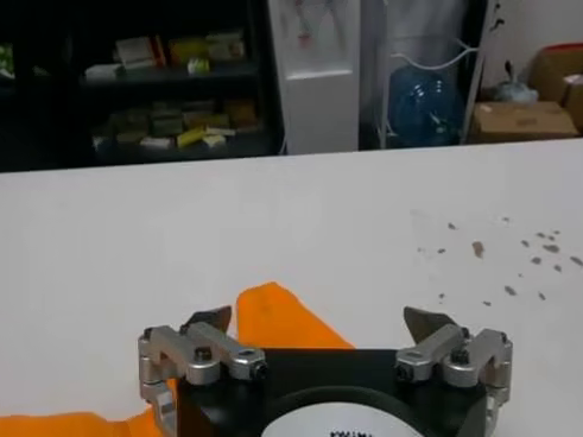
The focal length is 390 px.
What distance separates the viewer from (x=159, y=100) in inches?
70.53

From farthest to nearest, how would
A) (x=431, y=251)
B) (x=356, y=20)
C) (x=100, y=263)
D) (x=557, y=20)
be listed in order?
(x=557, y=20)
(x=356, y=20)
(x=100, y=263)
(x=431, y=251)

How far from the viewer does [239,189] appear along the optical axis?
395 mm

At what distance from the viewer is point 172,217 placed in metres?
0.37

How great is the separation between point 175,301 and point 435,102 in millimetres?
1415

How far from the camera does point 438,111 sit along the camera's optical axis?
1.46m

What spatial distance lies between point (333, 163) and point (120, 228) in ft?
0.72

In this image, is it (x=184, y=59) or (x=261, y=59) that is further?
(x=184, y=59)

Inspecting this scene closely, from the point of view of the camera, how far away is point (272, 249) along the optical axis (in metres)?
0.33

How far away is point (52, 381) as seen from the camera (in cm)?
26.0

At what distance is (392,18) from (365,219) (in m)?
1.55

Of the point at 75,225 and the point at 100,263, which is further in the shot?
the point at 75,225

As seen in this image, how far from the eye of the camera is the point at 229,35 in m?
1.56

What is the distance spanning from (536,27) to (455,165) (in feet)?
5.55

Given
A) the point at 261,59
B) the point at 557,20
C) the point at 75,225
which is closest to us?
the point at 75,225

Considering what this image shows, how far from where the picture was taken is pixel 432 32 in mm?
1643

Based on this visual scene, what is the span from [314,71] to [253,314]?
128.5cm

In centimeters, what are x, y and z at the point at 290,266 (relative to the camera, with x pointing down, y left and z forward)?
(3.9, 0.1, 31.3)

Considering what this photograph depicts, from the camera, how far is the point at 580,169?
363mm

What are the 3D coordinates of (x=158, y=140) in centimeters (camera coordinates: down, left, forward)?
(-34.5, 59.1, 173.8)

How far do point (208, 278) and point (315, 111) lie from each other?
4.165ft

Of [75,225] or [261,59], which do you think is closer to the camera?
[75,225]

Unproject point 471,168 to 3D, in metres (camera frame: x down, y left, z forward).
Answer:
(-0.050, -0.179, 0.381)
